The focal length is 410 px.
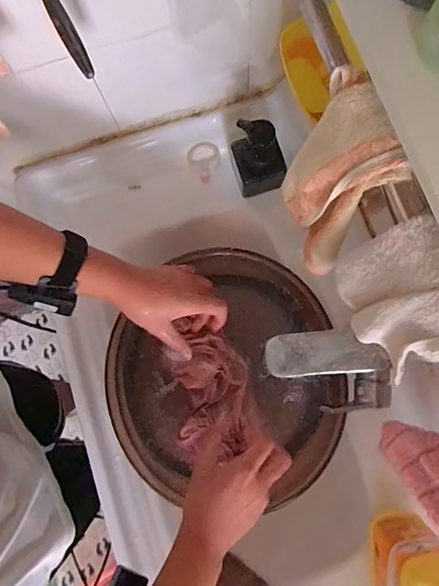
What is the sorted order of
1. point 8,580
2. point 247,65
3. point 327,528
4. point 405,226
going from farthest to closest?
point 327,528 > point 247,65 > point 8,580 > point 405,226

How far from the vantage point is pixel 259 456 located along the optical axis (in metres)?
0.460

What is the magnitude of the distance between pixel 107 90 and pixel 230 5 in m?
0.190

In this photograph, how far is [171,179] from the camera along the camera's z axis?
0.625 metres

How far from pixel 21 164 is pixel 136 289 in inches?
11.45

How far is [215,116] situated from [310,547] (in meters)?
0.639

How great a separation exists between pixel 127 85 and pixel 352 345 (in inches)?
16.94

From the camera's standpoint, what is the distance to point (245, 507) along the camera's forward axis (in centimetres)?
44.5

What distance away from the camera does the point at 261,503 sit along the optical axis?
0.462 metres

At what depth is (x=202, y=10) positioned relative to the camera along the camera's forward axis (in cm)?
42.7

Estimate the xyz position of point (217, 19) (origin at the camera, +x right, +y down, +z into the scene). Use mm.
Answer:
(-2, -311, 446)

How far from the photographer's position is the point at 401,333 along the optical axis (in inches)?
12.72

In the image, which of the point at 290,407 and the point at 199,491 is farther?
the point at 290,407

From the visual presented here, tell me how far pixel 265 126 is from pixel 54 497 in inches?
22.05

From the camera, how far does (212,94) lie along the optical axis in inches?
22.72

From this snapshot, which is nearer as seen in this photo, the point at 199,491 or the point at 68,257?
the point at 68,257

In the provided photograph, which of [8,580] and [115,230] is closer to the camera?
[8,580]

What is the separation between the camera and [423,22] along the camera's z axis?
0.215 metres

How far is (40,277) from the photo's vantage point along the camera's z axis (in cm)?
41.3

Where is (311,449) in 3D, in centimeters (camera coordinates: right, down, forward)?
(12.4, 21.0, 55.2)

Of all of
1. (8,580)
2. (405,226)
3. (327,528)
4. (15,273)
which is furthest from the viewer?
(327,528)

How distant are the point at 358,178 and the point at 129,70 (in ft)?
1.158

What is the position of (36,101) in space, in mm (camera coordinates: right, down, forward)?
(-223, -233, 495)
